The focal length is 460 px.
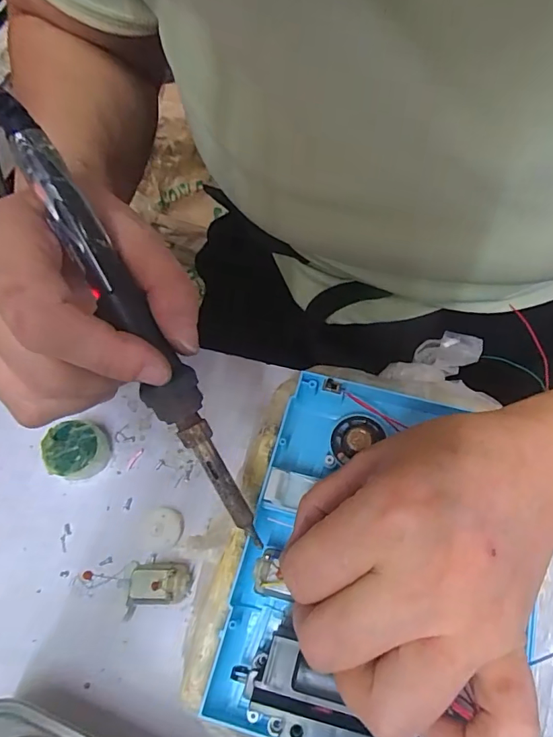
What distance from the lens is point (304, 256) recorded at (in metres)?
0.354

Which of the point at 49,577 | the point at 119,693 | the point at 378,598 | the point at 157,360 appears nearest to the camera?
the point at 378,598

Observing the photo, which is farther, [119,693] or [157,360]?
[119,693]

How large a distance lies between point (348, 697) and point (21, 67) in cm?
39.9

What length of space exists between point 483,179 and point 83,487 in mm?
261

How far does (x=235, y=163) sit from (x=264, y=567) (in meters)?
0.200

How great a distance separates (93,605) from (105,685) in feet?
0.127

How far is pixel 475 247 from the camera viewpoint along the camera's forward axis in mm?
224

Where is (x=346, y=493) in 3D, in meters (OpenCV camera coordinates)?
(0.030, 0.053, 0.184)

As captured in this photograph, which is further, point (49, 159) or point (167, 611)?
point (167, 611)

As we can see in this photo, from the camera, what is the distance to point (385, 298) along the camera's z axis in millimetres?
335

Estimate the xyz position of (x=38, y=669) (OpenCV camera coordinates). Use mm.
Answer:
(-119, 154, 232)

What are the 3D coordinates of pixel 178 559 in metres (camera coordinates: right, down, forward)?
(-0.052, 0.107, 0.250)

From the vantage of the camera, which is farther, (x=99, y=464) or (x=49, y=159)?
(x=99, y=464)

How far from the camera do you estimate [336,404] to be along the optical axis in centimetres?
24.0

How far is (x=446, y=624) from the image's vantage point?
130mm

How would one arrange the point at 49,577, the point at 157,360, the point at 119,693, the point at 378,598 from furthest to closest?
the point at 49,577, the point at 119,693, the point at 157,360, the point at 378,598

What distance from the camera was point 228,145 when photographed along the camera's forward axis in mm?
243

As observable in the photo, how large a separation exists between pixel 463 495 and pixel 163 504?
17.7 cm

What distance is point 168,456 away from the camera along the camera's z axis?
27.7cm

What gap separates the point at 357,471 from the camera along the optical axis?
7.33 inches

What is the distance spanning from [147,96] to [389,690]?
400 millimetres

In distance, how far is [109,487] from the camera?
0.271 m
